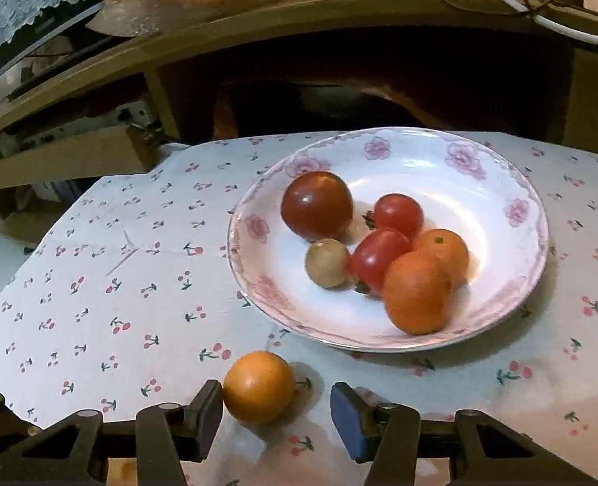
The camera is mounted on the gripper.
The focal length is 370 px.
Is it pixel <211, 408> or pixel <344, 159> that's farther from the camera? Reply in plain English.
Pixel <344, 159>.

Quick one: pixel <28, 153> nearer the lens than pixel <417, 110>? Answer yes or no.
No

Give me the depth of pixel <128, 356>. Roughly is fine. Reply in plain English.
Around 0.21 m.

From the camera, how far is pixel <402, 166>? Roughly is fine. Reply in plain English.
Around 0.26 m.

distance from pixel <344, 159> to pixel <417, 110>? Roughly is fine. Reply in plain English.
0.12 m

